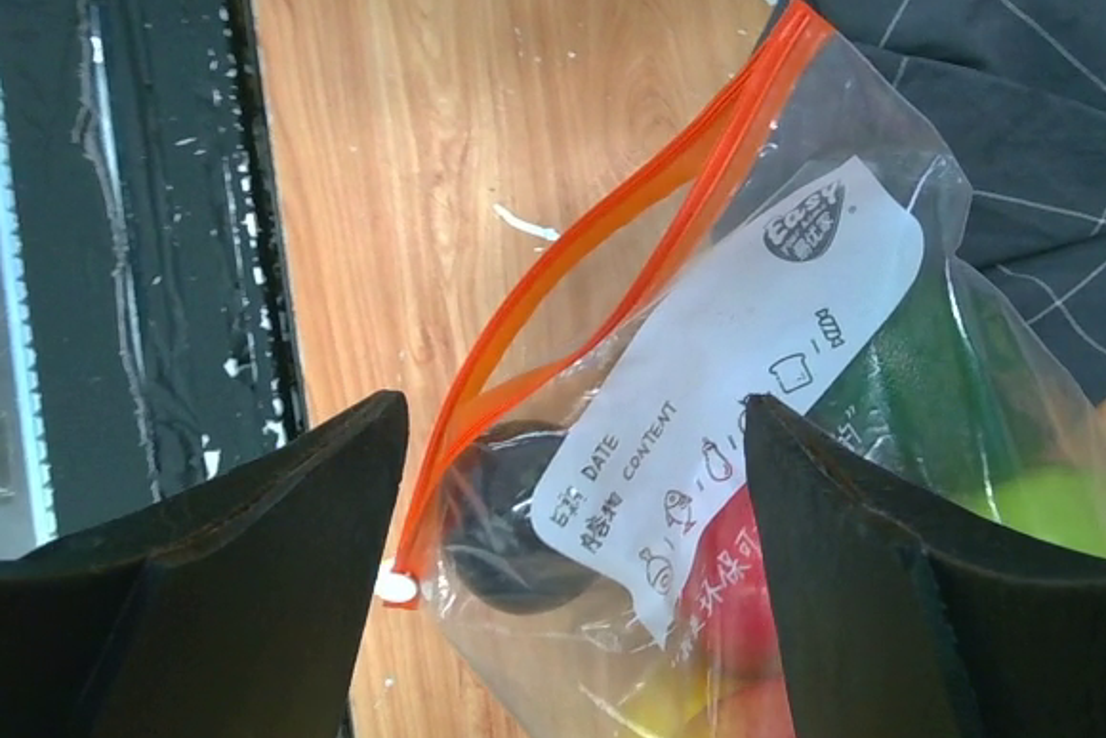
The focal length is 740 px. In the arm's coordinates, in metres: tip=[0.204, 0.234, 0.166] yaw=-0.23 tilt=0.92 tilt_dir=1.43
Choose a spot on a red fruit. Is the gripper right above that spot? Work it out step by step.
Red fruit: pixel (727, 597)
Where the gripper would land: (603, 397)
Offset right in the image ≈ 0.033 m
Offset up in the image ≈ -0.053 m
Image right, in the arm's axes = (cos(yaw), sin(yaw)) = (cos(-0.23), sin(-0.23)) = (0.974, -0.228)
Image up, in the arm's axes = (-sin(yaw), cos(yaw)) = (0.228, 0.974)
Move = offset right × image right + offset up × image up = 0.033 × (0.974, -0.228) + (-0.053) × (0.228, 0.974) = (0.020, -0.059) m
New position = tip + move = (0.204, 0.234) + (0.020, -0.059) = (0.224, 0.175) m
Distance to move = √(0.020² + (-0.059)²) = 0.062 m
Lined up (within 0.02 m)? 0.062 ≥ 0.02, so no
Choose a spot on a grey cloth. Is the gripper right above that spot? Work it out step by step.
Grey cloth: pixel (1026, 0)
Where the gripper would land: (603, 397)
Offset right in the image ≈ 0.137 m
Offset up in the image ≈ 0.131 m
Image right, in the arm's axes = (cos(yaw), sin(yaw)) = (cos(-0.23), sin(-0.23)) = (0.974, -0.228)
Image up, in the arm's axes = (-sin(yaw), cos(yaw)) = (0.228, 0.974)
Move = offset right × image right + offset up × image up = 0.137 × (0.974, -0.228) + 0.131 × (0.228, 0.974) = (0.163, 0.096) m
New position = tip + move = (0.204, 0.234) + (0.163, 0.096) = (0.367, 0.330) m
Distance to move = √(0.163² + 0.096²) = 0.189 m
Lined up (within 0.02 m)? 0.189 ≥ 0.02, so no
